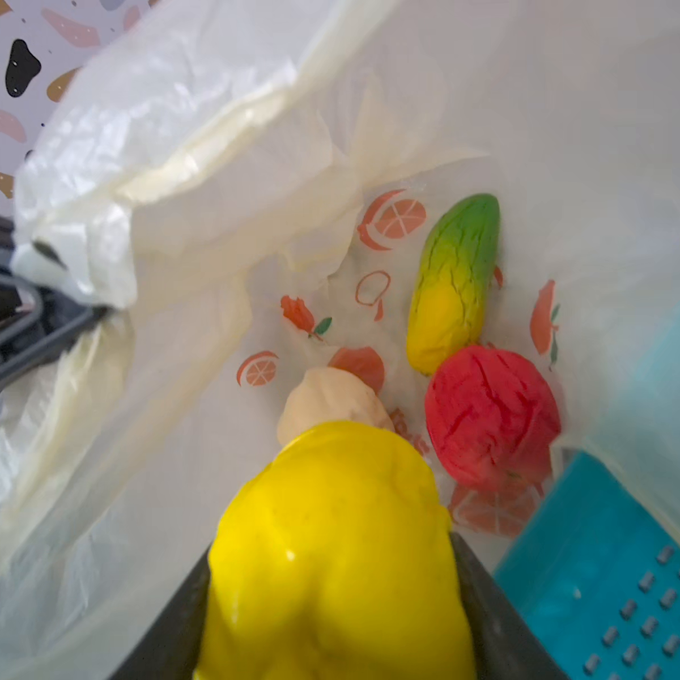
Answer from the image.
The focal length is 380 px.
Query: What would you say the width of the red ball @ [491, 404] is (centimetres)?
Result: around 6.3 cm
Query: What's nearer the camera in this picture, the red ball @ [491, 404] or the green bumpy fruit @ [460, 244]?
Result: the red ball
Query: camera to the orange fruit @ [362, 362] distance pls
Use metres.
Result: around 0.290 m
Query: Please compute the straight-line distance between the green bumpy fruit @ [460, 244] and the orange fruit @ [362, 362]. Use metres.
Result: around 0.105 m
